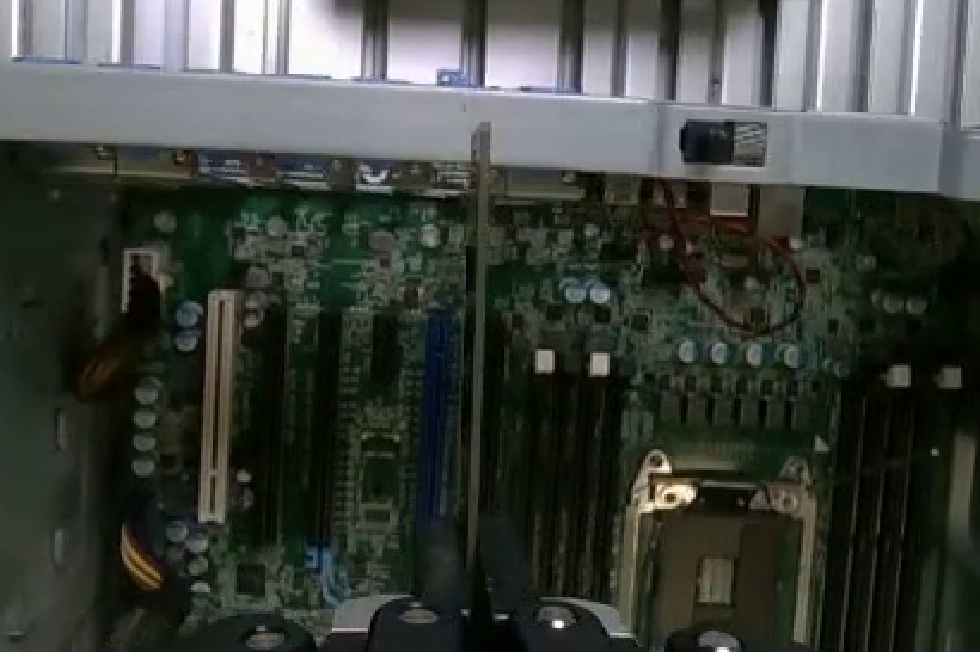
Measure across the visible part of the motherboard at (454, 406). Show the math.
True size: about 27.5 cm
Edges: (133, 397), (840, 417)
Size in the image = sqrt((840 - 133)^2 + (417 - 397)^2) = 707 px
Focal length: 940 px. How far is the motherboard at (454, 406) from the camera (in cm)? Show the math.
Distance from the camera = focal length * true size / size in the image = 940 * 27.5 / 707 = 36.6 cm
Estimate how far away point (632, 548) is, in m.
0.368
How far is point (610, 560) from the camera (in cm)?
36.8
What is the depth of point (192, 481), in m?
0.362
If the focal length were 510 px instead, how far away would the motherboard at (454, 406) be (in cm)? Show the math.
Distance from the camera = focal length * true size / size in the image = 510 * 27.5 / 707 = 19.8 cm
